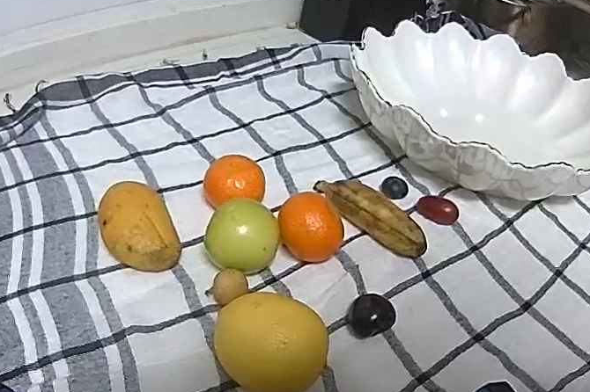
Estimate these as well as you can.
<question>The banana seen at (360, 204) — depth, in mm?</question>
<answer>381 mm</answer>
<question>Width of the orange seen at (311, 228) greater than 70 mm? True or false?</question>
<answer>false</answer>
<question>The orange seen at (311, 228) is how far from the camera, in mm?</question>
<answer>344 mm</answer>
